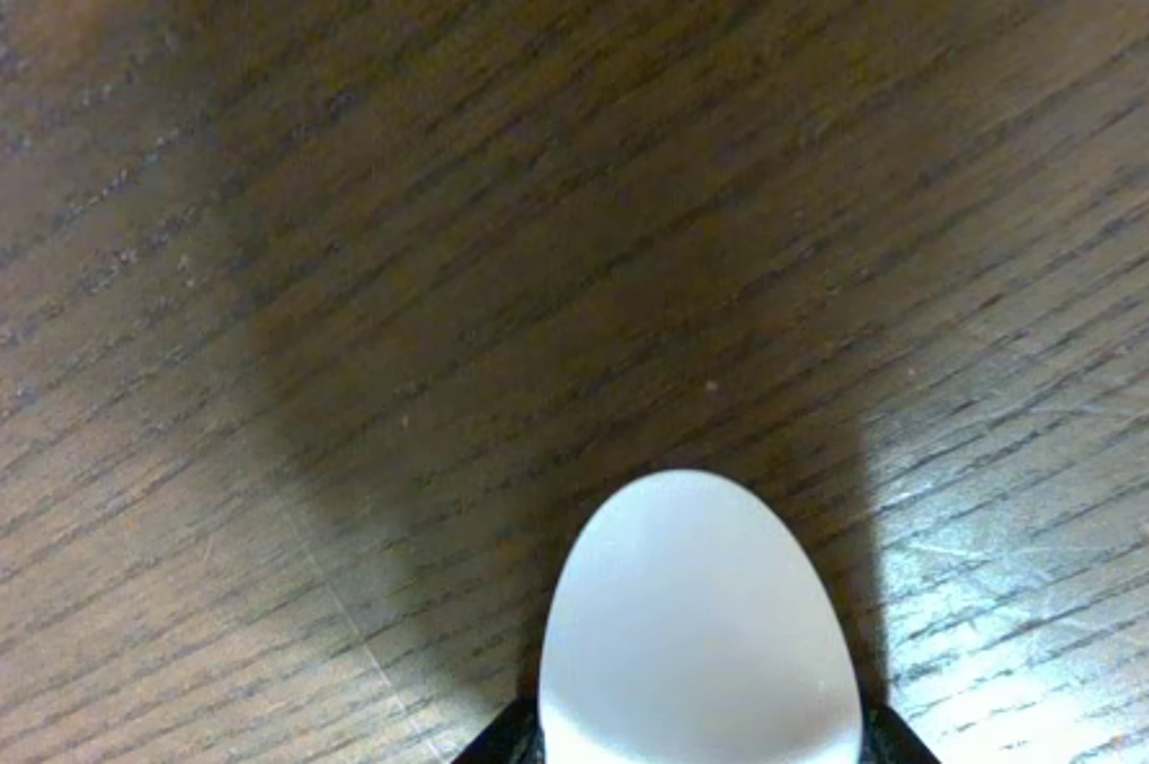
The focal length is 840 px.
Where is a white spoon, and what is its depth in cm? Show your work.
Location: (698, 685)
Edges: (540, 700), (858, 700)
Span in the image = 858 - 540 = 318 px
Real span ≈ 3.4 cm
Depth = focal length × real span / span in the image = 840 × 3.4 / 318 = 9.0 cm
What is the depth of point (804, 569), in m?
0.083
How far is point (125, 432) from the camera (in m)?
0.079
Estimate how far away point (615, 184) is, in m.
0.068
